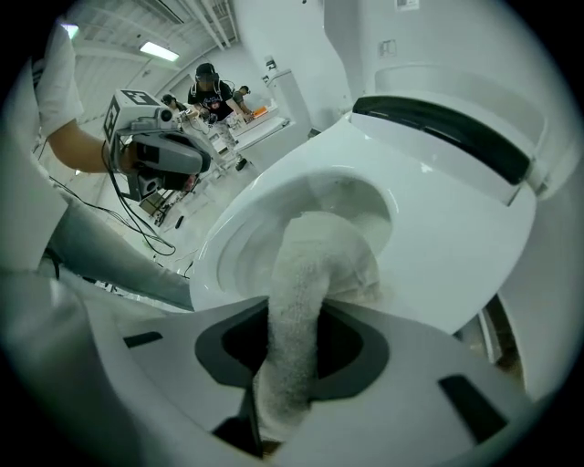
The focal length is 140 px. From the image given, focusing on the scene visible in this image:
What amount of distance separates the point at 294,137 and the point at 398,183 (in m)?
0.909

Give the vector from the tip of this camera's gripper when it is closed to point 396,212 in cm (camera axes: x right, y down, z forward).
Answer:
(13.0, -7.4, 3.3)

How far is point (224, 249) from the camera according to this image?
266 millimetres

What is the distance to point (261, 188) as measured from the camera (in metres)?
0.280

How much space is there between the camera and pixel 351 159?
21.1 cm

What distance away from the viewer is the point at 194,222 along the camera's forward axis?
144.1cm

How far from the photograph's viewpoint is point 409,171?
136 mm

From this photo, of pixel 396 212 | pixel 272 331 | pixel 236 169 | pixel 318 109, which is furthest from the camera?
pixel 236 169

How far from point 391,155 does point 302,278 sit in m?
0.211

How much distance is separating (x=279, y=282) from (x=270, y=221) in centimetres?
22.3

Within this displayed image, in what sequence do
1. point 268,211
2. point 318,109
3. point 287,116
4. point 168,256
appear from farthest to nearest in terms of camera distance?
point 168,256
point 318,109
point 287,116
point 268,211

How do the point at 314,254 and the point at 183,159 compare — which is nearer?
the point at 314,254

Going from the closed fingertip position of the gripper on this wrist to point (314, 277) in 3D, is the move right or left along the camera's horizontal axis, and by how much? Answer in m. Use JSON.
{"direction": "right", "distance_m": 0.019}

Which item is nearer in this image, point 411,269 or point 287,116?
point 411,269

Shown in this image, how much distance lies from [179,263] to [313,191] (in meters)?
1.507

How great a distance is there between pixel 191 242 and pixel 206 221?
27.3cm

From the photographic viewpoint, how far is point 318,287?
0.076 m

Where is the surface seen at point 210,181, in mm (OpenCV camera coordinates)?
(-1354, -819, 2007)

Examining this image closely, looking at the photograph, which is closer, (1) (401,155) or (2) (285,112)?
(1) (401,155)

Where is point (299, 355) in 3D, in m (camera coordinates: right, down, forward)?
(0.004, 0.074, 0.065)

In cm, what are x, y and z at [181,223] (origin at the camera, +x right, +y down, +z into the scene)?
(-155.4, -9.4, 161.9)

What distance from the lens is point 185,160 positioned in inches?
4.77

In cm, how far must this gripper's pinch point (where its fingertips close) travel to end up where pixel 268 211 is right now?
20.5

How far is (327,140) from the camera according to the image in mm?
257

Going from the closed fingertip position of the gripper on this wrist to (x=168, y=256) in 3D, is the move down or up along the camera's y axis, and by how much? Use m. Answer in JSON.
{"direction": "down", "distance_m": 0.261}

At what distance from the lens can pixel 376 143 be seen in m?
0.181

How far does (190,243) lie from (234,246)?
1.335m
